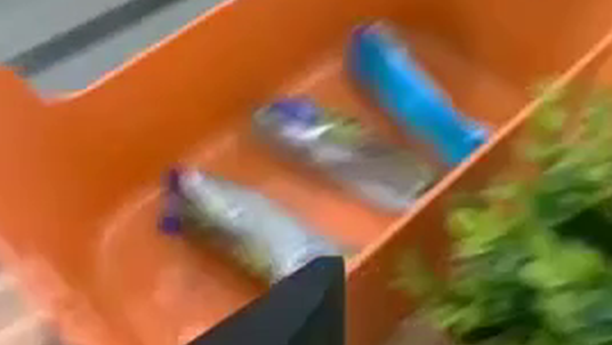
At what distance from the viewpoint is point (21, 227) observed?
12.36 inches

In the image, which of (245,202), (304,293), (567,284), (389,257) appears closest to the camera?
(304,293)

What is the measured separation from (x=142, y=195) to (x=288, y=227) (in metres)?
0.085

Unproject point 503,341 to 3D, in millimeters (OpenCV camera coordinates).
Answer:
(64, 55, 234)

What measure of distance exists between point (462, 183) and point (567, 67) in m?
0.145

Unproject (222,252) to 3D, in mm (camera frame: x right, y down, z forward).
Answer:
(-40, 40, 379)

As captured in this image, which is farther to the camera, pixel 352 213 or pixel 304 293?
pixel 352 213

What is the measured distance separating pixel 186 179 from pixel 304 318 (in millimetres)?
308

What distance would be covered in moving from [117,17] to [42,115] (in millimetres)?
1506

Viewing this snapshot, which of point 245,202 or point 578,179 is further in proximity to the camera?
point 245,202

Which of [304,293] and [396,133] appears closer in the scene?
[304,293]

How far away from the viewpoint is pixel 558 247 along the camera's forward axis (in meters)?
0.216

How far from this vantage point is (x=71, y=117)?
14.51 inches

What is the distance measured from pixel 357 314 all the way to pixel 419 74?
17.1 cm

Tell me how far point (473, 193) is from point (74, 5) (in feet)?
5.665

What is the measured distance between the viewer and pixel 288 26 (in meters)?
0.422

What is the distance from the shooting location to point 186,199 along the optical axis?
38.2 cm

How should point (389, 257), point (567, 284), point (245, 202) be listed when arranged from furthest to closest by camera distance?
1. point (245, 202)
2. point (389, 257)
3. point (567, 284)

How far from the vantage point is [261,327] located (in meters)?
0.081

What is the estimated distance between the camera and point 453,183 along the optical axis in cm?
25.7

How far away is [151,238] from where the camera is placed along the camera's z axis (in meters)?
0.396

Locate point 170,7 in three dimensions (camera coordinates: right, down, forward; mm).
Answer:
(-309, -385, 1792)

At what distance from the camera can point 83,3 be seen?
183.4 cm
